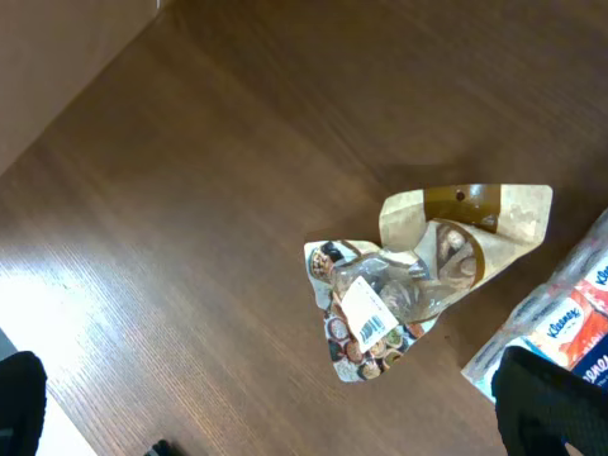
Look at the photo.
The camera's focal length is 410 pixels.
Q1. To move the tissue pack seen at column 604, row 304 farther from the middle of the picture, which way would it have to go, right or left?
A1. Right.

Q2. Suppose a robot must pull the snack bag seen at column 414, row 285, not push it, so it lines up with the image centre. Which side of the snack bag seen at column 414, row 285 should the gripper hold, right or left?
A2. Left.

